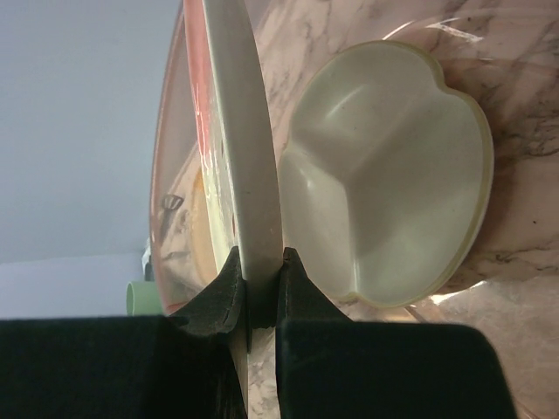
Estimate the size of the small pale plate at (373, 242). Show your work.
Actual span: about 18.6 cm
Edges: (352, 295), (420, 50)
Span in pixels = sqrt((420 - 352)^2 + (295 - 50)^2) = 254 px
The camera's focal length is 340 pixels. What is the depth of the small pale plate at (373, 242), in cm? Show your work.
Depth = focal length * actual span / span in pixels = 340 * 18.6 / 254 = 24.9 cm
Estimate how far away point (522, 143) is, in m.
0.214
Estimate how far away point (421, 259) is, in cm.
24.1
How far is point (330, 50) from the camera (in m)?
0.356
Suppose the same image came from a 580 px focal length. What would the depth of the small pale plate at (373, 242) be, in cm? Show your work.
Depth = focal length * actual span / span in pixels = 580 * 18.6 / 254 = 42.5 cm
